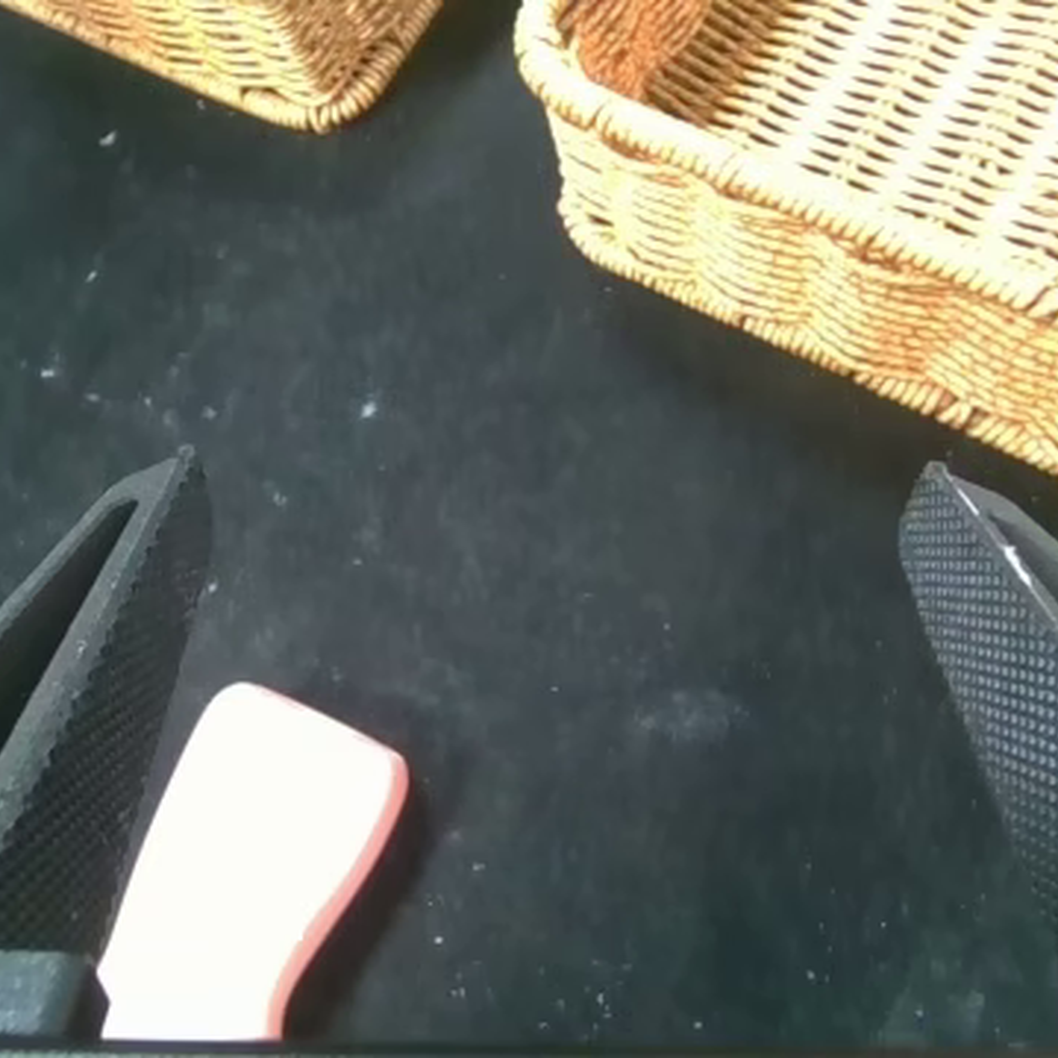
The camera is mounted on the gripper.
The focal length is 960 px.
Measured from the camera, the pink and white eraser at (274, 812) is 228 mm away.
